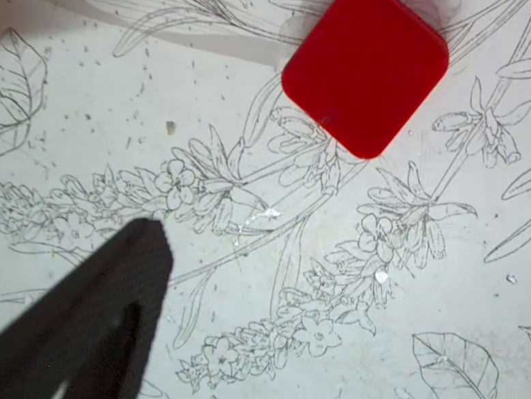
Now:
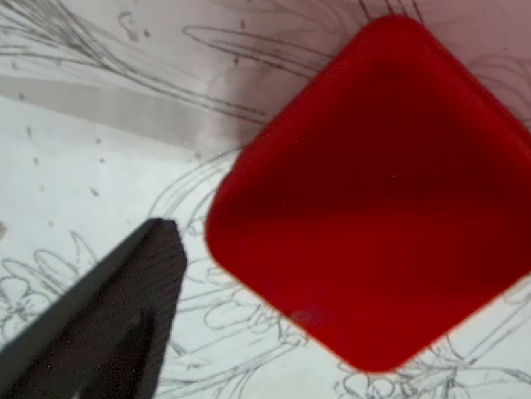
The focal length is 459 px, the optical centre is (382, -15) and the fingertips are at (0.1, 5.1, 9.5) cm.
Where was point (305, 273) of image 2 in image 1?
[327, 95]
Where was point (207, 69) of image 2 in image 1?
[279, 19]
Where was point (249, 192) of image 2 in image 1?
[300, 55]
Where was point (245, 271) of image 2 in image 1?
[299, 100]
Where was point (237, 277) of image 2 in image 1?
[297, 102]
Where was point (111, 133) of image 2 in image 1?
[232, 60]
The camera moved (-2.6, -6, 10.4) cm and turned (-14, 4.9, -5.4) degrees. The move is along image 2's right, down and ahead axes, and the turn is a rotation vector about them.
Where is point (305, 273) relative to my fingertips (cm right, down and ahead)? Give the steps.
Match in image 1: (327, 95)
Lens distortion: small
Without the rotation = (327, 95) rotated by (14, -4.9, 5.4) degrees = (284, -26)
Shift in y = -26 - 273 = -299 px
Pixels from centre = -26 - (-15) = -11 px
Depth = (focal length × move down - pixels from centre × move ahead) / shift = (459 × (-6) - (-11) × 10.4) / (-299) = (-2754 - (-114.4)) / (-299) = -2639.6 / (-299) = 8.8 cm
Right of the camera ≈ -1.5 cm
Down from the camera ≈ 5.2 cm
From the fingertips = (right, down, depth) - fingertips = (-1.5, 5.2, 8.8) - (0.1, 5.1, 9.5) = (-1.6, 0.1, -0.7) cm
Would closing now pinch that exact spot? yes
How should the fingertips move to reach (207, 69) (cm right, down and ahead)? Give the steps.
Match in image 1: (279, 19)
Lens distortion: small
Without the rotation = (279, 19) rotated by (14, -4.9, 5.4) degrees = (237, -107)
Shift in y = -107 - 69 = -176 px
Pixels from centre = -107 - (-15) = -92 px
Depth = (focal length × move down - pixels from centre × move ahead) / shift = (459 × (-6) - (-92) × 10.4) / (-176) = (-2754 - (-956.8)) / (-176) = -1797.2 / (-176) = 10.2 cm
Right of the camera ≈ -3.9 cm
Down from the camera ≈ 1.7 cm
From the fingertips = (right, down, depth) - fingertips = (-3.9, 1.7, 10.2) - (0.1, 5.1, 9.5) = (-4.0, -3.4, 0.7) cm
Would closing now pinch that exact spot? no
